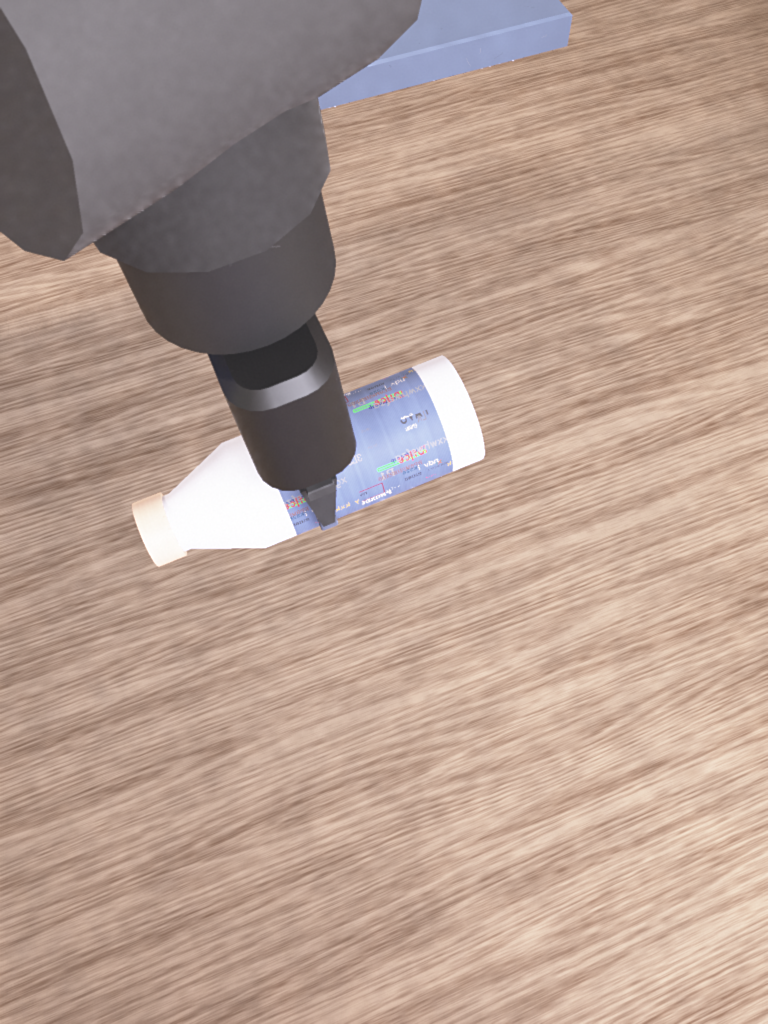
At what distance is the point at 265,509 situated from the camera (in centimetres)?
44.3

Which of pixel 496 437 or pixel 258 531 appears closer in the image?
pixel 258 531

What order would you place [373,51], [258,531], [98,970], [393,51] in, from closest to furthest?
[373,51] → [258,531] → [393,51] → [98,970]

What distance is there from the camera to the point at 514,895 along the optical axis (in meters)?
1.164

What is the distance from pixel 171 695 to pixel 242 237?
3.492ft

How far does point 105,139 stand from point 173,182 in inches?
1.55

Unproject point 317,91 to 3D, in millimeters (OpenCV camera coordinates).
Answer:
(-18, -111, 278)

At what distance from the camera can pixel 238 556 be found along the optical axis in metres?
1.394

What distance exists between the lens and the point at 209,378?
61.34 inches

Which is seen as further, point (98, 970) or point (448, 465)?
point (98, 970)

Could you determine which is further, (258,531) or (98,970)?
(98,970)

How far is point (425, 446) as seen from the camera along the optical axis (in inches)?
17.72

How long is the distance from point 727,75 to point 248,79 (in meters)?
1.981

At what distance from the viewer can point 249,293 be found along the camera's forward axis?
1.038 ft

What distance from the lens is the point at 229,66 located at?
0.760 ft

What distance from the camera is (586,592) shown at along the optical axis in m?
1.369

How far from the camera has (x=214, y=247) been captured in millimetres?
290

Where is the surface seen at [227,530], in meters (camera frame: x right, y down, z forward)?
(-0.067, 0.008, 0.448)

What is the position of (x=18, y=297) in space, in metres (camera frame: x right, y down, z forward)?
(-0.572, -0.336, 1.643)

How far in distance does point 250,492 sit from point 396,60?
473 millimetres

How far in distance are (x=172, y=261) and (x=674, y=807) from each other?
1.087 m

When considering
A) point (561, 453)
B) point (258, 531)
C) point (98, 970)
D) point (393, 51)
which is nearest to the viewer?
point (258, 531)

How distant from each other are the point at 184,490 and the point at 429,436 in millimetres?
108
